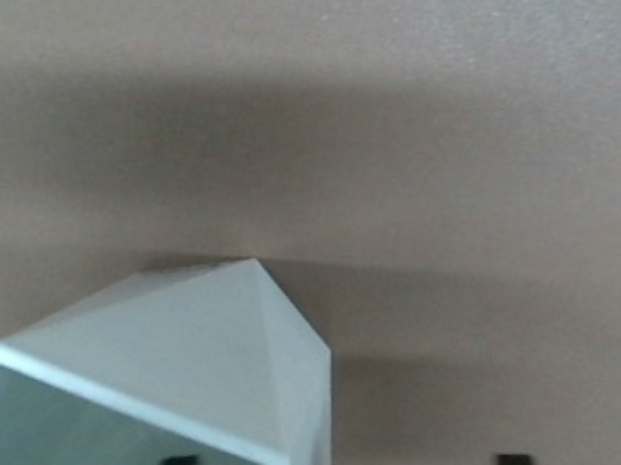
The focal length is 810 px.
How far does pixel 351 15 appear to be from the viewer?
199 millimetres

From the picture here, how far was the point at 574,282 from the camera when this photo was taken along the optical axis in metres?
0.207

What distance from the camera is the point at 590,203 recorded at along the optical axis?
0.664ft

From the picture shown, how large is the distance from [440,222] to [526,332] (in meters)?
0.038

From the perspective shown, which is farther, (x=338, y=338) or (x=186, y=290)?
(x=338, y=338)

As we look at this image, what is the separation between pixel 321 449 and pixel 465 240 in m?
0.065

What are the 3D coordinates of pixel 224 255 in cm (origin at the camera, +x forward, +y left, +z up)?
(21.7, 2.2, -0.6)

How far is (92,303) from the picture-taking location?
0.190m

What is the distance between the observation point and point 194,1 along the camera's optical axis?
0.666 feet

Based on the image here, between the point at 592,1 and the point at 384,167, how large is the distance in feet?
0.219

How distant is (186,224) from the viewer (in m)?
0.216

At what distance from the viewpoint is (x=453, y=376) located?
217 mm

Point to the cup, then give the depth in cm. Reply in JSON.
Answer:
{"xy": [232, 361], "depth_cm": 16.2}

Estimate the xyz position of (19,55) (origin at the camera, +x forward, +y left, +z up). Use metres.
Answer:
(0.211, 0.073, 0.045)

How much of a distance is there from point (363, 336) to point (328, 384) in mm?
17

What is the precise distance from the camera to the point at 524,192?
0.669 feet
